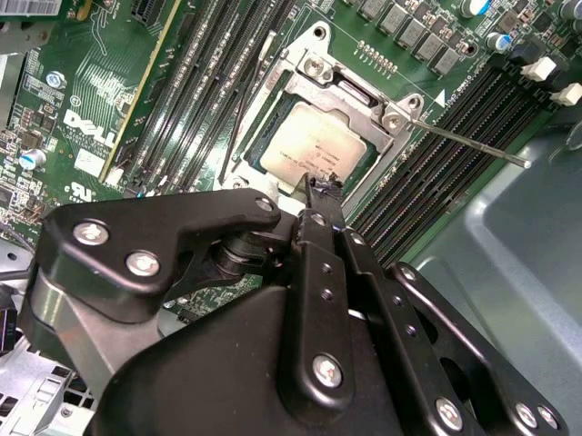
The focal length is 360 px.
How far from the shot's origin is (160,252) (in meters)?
0.07

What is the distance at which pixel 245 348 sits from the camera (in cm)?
6.8

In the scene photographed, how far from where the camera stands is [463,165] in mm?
188

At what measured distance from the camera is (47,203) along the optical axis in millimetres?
199

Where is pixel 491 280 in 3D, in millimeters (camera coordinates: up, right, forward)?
(-30, 94, 166)

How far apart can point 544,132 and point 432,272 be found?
0.299ft

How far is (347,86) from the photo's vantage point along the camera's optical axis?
0.17 metres

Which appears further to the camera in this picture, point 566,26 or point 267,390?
point 566,26

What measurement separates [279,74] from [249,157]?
0.139 ft

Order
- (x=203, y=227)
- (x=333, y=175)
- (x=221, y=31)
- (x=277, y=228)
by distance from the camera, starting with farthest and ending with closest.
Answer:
(x=333, y=175) → (x=221, y=31) → (x=277, y=228) → (x=203, y=227)

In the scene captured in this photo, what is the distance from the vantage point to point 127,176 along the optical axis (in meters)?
0.18

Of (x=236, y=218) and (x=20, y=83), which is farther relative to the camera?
(x=20, y=83)

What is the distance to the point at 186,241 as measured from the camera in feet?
0.29

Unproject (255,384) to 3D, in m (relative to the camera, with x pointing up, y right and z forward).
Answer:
(-0.029, -0.006, 0.062)

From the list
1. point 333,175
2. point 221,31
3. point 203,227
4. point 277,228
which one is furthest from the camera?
point 333,175

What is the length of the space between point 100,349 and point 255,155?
0.433ft

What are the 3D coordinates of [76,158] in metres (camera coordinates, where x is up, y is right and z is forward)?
(0.030, -0.111, 0.186)

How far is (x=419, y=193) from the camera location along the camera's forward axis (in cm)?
19.5

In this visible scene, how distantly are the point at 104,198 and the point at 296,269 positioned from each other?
14.9cm

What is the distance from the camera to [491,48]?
16.0 cm

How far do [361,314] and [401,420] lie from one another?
0.102ft
